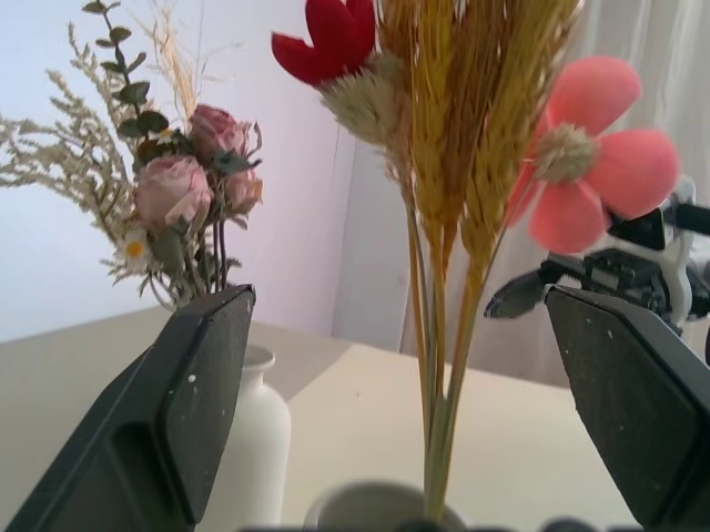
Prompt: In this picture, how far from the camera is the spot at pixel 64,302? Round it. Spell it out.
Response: sixty-eight centimetres

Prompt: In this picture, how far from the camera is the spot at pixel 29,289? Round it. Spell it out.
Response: sixty-two centimetres

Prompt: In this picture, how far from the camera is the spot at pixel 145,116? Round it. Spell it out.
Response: twenty-four centimetres

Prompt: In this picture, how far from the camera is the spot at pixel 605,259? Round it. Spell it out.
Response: twenty-eight centimetres

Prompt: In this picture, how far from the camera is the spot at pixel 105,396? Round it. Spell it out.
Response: six centimetres

